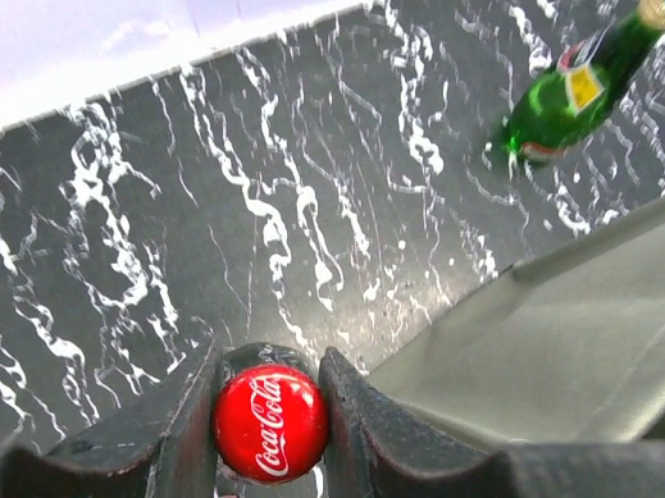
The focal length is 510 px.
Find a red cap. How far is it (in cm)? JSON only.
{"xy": [288, 401], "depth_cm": 9.6}
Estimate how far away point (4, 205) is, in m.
0.479
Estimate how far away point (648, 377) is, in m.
0.168
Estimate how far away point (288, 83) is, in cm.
50.6
